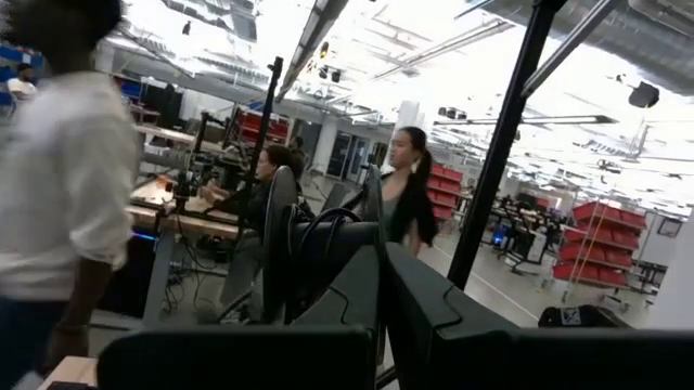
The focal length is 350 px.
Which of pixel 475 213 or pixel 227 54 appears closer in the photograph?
pixel 475 213

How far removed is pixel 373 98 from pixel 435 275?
17.653 ft

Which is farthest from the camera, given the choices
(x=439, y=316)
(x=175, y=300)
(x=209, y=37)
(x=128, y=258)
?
(x=209, y=37)

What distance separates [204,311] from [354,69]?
3.943 meters

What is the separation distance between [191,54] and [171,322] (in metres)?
3.980

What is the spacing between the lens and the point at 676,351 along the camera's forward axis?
0.034 meters

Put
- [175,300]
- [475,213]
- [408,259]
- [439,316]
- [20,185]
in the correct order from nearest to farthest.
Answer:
1. [439,316]
2. [408,259]
3. [475,213]
4. [20,185]
5. [175,300]

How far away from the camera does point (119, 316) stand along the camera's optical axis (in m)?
2.164

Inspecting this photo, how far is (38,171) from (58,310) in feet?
1.264

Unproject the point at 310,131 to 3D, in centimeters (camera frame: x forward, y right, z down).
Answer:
(519.8, -56.8, -98.1)

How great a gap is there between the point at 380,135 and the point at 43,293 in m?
4.693

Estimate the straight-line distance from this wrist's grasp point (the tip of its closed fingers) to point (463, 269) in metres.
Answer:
0.708

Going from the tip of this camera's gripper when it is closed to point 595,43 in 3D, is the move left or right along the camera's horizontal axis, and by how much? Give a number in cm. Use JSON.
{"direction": "right", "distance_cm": 192.8}

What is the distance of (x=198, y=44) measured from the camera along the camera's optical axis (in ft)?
15.888

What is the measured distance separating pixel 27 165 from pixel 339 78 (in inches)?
184.96

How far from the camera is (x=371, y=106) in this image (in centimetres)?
525.1

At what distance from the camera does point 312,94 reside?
17.115ft

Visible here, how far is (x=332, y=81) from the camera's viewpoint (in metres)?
5.172

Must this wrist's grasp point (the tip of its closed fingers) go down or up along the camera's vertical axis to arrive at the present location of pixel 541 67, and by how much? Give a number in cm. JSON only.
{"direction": "up", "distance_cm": 26.7}

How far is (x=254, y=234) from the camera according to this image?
2.288m

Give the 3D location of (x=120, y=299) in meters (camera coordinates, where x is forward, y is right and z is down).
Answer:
(2.175, -1.428, 0.637)

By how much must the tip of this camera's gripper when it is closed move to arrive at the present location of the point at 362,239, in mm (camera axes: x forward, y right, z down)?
(8, -6, -5)

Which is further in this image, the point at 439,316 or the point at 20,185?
the point at 20,185

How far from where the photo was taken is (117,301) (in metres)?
2.174

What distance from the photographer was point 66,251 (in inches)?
36.18

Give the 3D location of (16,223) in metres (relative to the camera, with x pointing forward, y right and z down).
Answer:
(0.868, -0.830, 0.065)
